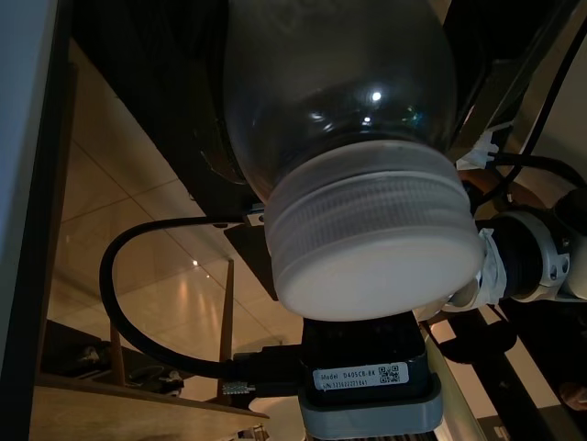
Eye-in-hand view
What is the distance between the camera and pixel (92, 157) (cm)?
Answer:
Approx. 92.8 centimeters.
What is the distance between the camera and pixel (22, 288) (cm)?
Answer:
Approx. 25.3 centimeters.
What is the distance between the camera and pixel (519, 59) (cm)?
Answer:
Approx. 6.3 centimeters.
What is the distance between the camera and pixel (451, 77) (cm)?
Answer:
Approx. 7.0 centimeters.
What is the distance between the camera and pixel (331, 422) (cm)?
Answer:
Approx. 12.0 centimeters.
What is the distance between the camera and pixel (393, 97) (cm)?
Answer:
Approx. 6.4 centimeters.
